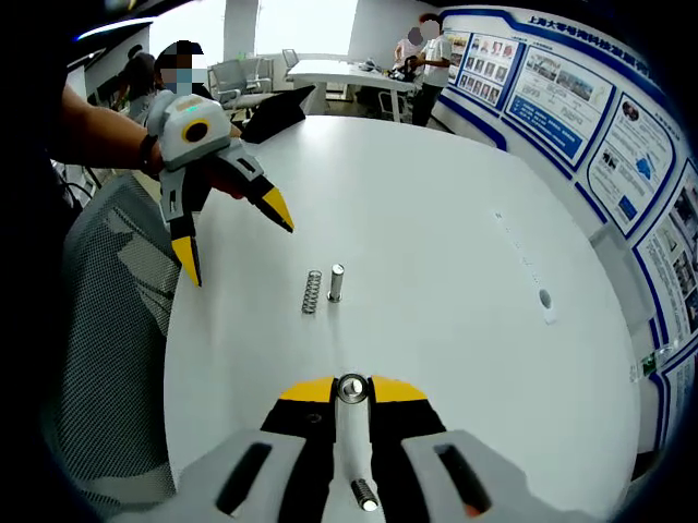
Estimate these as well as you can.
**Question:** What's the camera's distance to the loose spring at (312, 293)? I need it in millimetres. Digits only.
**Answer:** 264

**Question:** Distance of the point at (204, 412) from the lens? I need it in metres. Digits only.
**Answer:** 0.168

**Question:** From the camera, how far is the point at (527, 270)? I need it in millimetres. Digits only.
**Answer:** 350

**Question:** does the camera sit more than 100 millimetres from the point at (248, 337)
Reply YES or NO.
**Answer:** YES

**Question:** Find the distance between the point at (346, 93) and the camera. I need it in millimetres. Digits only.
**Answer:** 2997

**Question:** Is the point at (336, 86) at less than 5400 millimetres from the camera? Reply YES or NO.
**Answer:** YES

